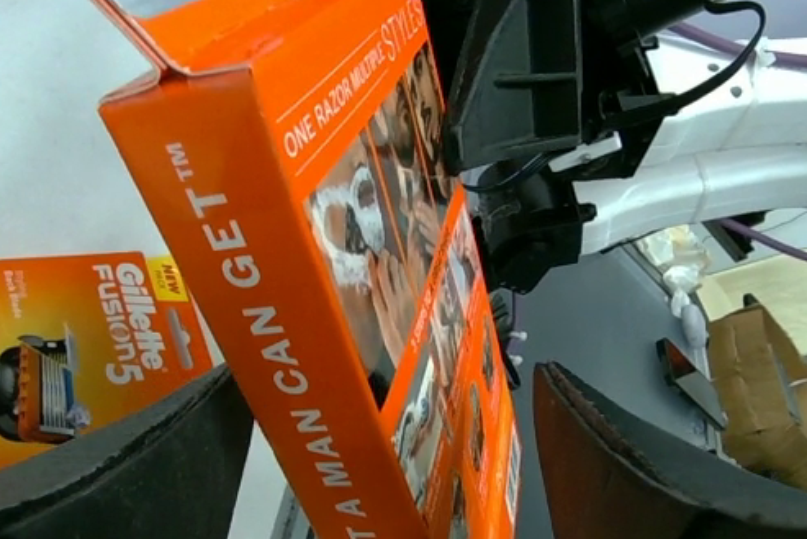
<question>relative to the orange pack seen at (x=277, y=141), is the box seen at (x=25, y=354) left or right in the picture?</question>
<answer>Left</answer>
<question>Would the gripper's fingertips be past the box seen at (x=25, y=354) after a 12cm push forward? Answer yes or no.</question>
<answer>Yes</answer>
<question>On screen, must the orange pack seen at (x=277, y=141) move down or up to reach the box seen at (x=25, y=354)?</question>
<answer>Down</answer>
